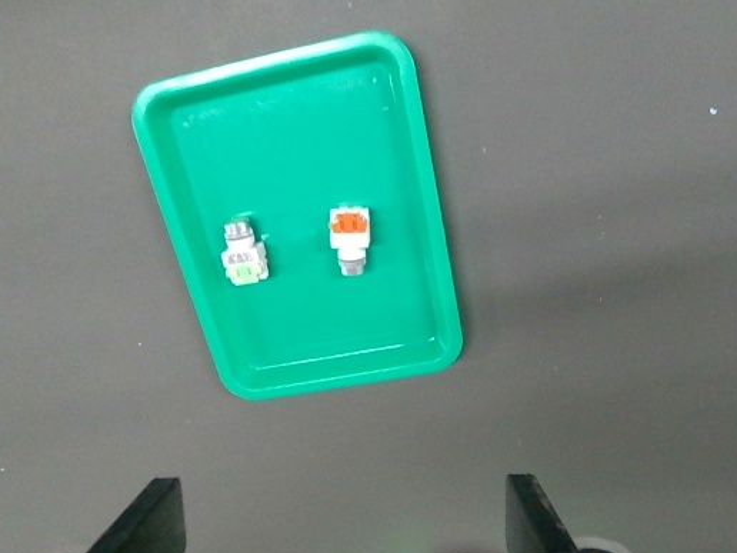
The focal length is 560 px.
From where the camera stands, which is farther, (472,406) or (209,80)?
(472,406)

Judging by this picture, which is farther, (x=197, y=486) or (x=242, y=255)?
(x=197, y=486)

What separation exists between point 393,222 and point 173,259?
236mm

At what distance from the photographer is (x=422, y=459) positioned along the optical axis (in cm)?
64.5

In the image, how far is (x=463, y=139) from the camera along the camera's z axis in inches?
20.80

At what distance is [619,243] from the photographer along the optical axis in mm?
546

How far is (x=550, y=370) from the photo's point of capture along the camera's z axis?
0.596 metres

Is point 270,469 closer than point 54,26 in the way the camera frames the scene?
No

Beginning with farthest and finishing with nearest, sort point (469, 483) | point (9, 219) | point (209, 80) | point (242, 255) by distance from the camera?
point (469, 483)
point (9, 219)
point (242, 255)
point (209, 80)

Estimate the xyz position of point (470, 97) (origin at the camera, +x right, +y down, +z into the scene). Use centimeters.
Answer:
(9.5, -16.4, 51.6)

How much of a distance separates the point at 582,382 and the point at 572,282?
0.388ft

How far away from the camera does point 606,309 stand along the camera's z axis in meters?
0.569

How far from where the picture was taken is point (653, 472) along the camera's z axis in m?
0.627

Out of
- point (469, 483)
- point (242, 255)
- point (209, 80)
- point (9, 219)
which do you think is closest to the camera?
point (209, 80)

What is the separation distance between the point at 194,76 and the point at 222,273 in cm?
19.3

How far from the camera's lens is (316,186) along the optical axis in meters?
0.553

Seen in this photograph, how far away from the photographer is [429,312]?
586 millimetres

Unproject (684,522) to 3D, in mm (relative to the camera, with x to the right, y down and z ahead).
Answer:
(386, 299, 646)

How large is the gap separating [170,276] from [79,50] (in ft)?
0.751

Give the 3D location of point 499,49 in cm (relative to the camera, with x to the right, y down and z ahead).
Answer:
(11.7, -20.3, 50.2)

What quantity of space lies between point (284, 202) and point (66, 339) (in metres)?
0.305

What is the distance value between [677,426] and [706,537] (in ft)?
0.564

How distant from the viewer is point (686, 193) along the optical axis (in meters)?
0.526
